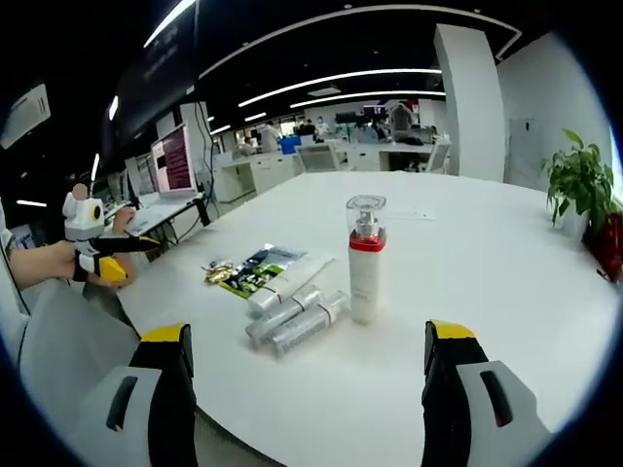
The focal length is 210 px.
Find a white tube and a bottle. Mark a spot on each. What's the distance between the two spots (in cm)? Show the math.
White tube: pixel (277, 289), depth ~ 31.0 cm
Bottle: pixel (364, 208), depth ~ 19.3 cm
Difference across the image ~ 14.9 cm
Depth difference = 31.0 - 19.3 = 11.7 cm
Total distance = sqrt(difference across the image**2 + depth difference**2) = sqrt(14.9**2 + 11.7**2) = 18.9 cm
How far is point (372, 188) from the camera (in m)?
0.79
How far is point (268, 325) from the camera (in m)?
0.25
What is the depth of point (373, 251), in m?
0.20
